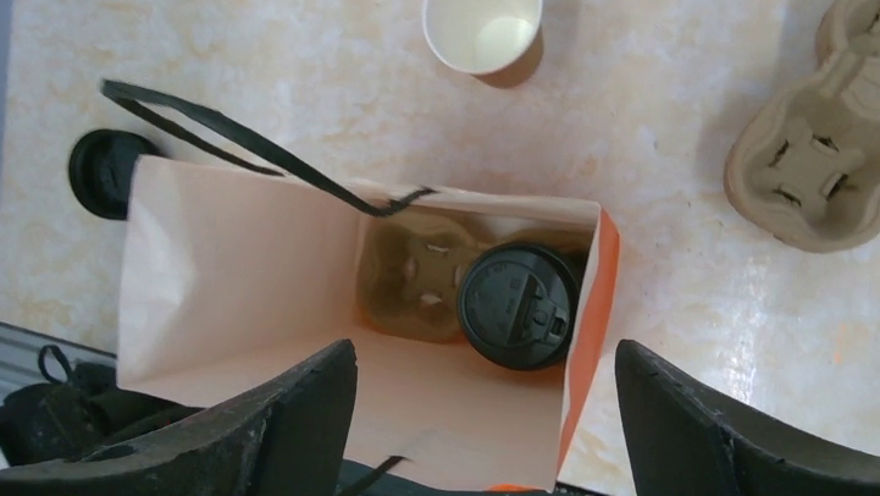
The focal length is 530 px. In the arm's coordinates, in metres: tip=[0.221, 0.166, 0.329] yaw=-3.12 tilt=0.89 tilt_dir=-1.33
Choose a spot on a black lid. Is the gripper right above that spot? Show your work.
Black lid: pixel (522, 281)
Spot straight below the gripper: (566, 303)
Gap right in the image: about -0.029 m
Gap up in the image: about 0.014 m
Image right, in the arm's axes = (cos(yaw), sin(yaw)) = (cos(-3.12), sin(-3.12)) = (-1.000, -0.022)
Image up, in the arm's axes = (-sin(yaw), cos(yaw)) = (0.022, -1.000)
Move = gap right * image right + gap up * image up = -0.029 * (-1.000, -0.022) + 0.014 * (0.022, -1.000) = (0.029, -0.013) m
Target = tip + move = (0.221, 0.166) + (0.029, -0.013) = (0.250, 0.153) m
Length of the move = sqrt(0.029^2 + (-0.013)^2) = 0.032 m
Lined up (within 0.02 m)? 0.032 >= 0.02, so no
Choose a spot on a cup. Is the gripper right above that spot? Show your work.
Cup: pixel (482, 9)
Spot straight below the gripper: (566, 303)
Gap right in the image: about -0.082 m
Gap up in the image: about 0.237 m
Image right, in the arm's axes = (cos(yaw), sin(yaw)) = (cos(-3.12), sin(-3.12)) = (-1.000, -0.022)
Image up, in the arm's axes = (-sin(yaw), cos(yaw)) = (0.022, -1.000)
Move = gap right * image right + gap up * image up = -0.082 * (-1.000, -0.022) + 0.237 * (0.022, -1.000) = (0.087, -0.235) m
Target = tip + move = (0.221, 0.166) + (0.087, -0.235) = (0.308, -0.069) m
Length of the move = sqrt(0.087^2 + (-0.235)^2) = 0.251 m
Lined up (within 0.02 m)? 0.251 >= 0.02, so no
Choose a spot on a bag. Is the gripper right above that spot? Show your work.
Bag: pixel (216, 320)
Spot straight below the gripper: (566, 303)
Gap right in the image: about -0.192 m
Gap up in the image: about -0.010 m
Image right, in the arm's axes = (cos(yaw), sin(yaw)) = (cos(-3.12), sin(-3.12)) = (-1.000, -0.022)
Image up, in the arm's axes = (-sin(yaw), cos(yaw)) = (0.022, -1.000)
Move = gap right * image right + gap up * image up = -0.192 * (-1.000, -0.022) + (-0.010) * (0.022, -1.000) = (0.192, 0.014) m
Target = tip + move = (0.221, 0.166) + (0.192, 0.014) = (0.413, 0.180) m
Length of the move = sqrt(0.192^2 + 0.014^2) = 0.193 m
Lined up (within 0.02 m)? 0.193 >= 0.02, so no
